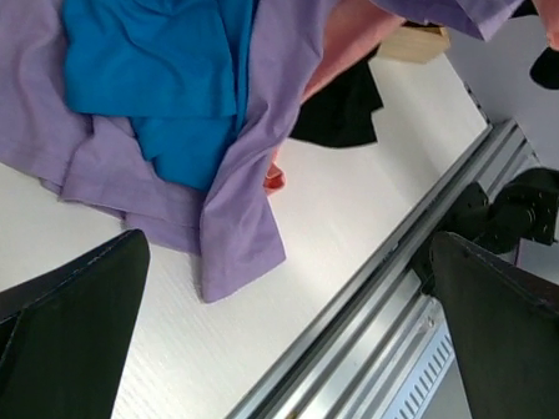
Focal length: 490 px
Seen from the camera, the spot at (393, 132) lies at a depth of 61.3 cm.
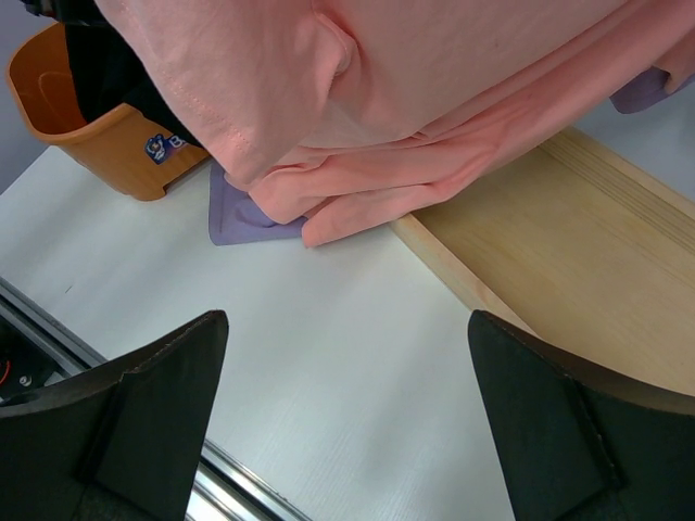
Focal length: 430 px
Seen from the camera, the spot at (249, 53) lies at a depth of 22.5 cm.
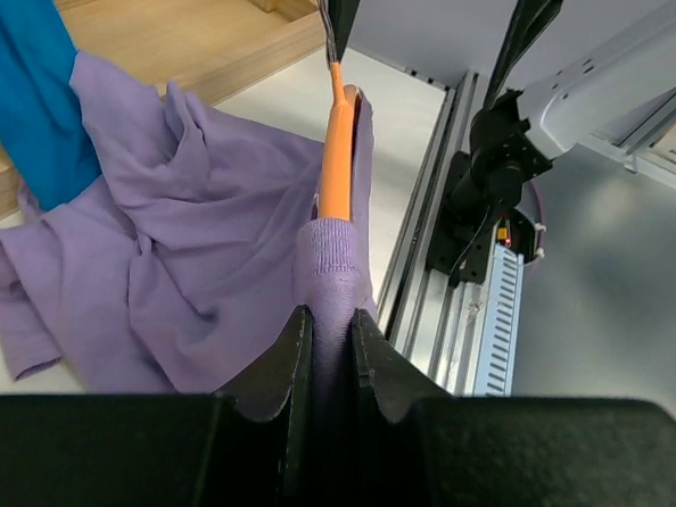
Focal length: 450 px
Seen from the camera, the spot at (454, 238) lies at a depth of 51.4 cm.
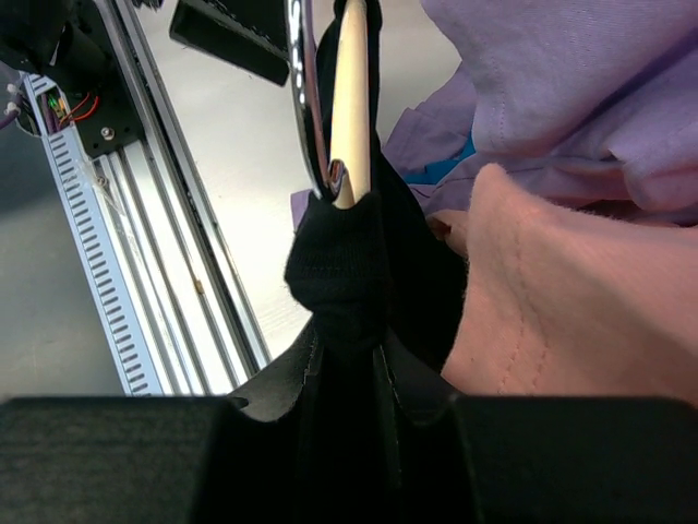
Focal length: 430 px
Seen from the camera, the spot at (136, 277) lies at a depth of 45.8 cm.
